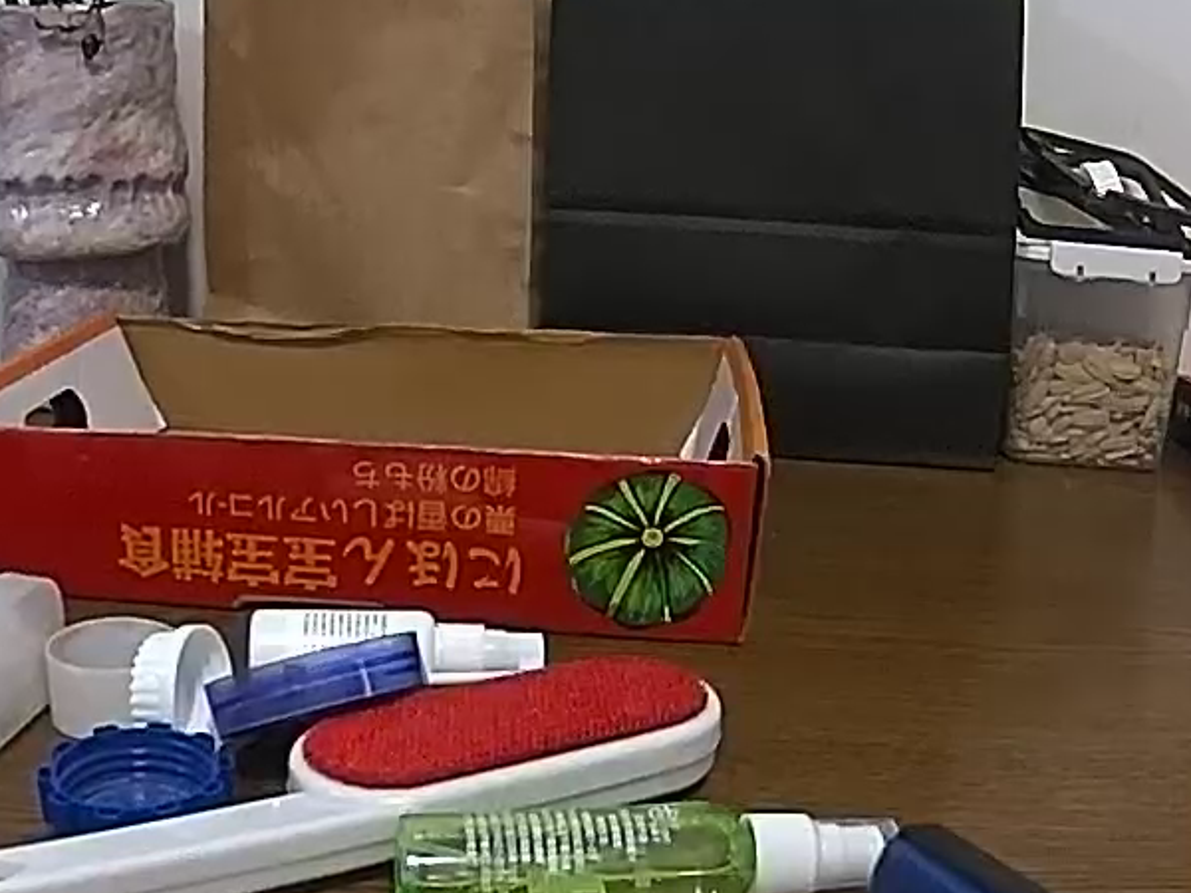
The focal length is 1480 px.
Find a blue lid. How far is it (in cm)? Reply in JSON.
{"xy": [308, 687], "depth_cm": 42.1}
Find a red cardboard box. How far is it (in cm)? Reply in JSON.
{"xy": [529, 481], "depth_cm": 52.1}
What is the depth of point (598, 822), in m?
0.349
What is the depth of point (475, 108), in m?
0.804
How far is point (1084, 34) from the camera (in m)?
0.783
